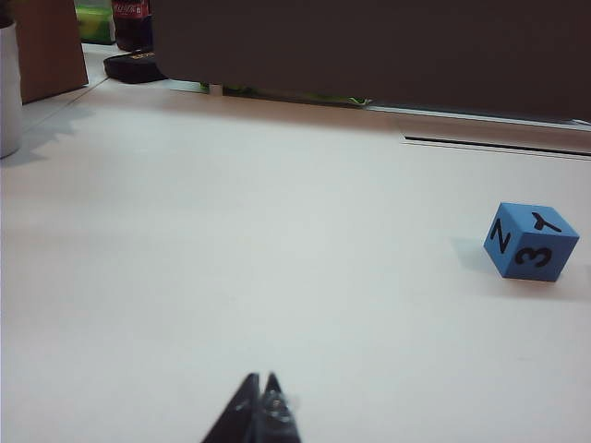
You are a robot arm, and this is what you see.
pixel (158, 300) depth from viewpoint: 31 centimetres
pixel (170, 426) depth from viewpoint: 23 centimetres
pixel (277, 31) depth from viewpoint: 68 centimetres
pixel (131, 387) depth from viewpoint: 25 centimetres
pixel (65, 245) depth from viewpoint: 35 centimetres
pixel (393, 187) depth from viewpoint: 51 centimetres
